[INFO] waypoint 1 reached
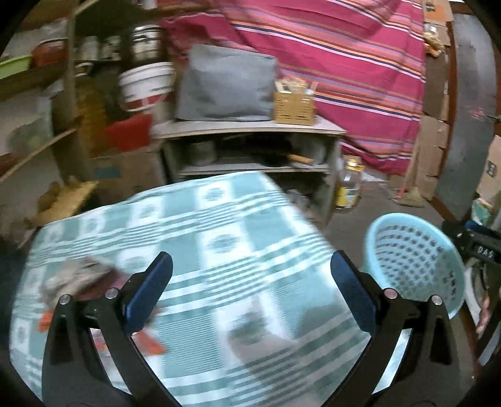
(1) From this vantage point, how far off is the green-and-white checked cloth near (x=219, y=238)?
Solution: 322 mm.
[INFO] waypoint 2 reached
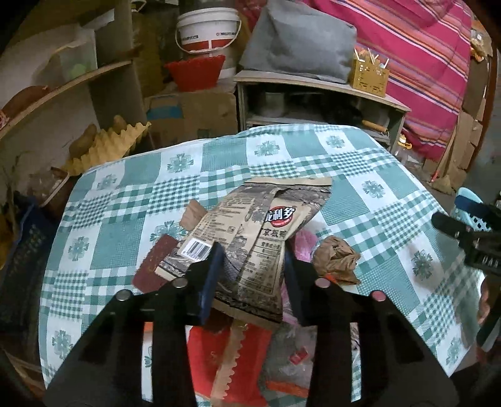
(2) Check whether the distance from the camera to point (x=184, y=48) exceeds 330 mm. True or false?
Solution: True.
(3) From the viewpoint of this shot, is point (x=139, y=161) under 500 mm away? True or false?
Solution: True.
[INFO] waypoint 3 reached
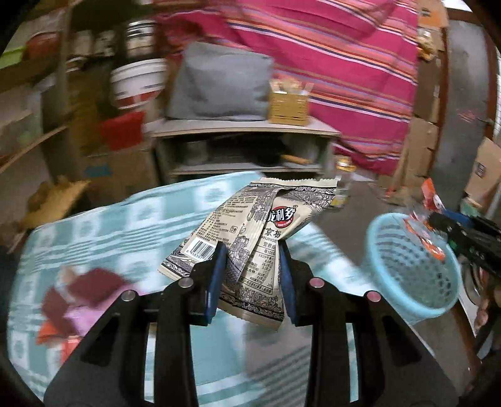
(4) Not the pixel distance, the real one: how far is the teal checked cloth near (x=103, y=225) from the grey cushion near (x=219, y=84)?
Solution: 655 mm.
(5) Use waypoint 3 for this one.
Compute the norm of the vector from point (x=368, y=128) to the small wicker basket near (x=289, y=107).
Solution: 756 mm.
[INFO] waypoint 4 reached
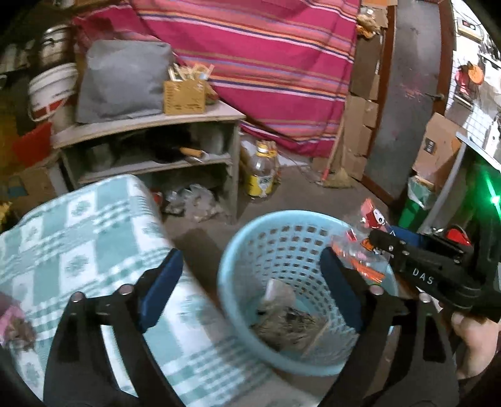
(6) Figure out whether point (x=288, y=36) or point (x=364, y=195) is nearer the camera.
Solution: Point (x=288, y=36).
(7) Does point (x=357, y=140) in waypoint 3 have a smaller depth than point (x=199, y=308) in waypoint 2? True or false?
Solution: False.
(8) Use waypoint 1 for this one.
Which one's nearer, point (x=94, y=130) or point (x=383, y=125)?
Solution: Point (x=94, y=130).
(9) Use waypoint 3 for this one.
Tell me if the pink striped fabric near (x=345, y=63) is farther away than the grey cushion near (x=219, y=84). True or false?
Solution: True.
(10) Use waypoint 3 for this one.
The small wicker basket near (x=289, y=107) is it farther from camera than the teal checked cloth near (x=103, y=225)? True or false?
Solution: True.
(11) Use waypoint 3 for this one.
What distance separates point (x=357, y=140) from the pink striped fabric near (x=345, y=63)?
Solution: 531 mm.
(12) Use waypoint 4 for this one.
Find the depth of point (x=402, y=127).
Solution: 1011 mm.
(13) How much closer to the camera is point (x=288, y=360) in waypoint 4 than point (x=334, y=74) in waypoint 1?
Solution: 719 mm.
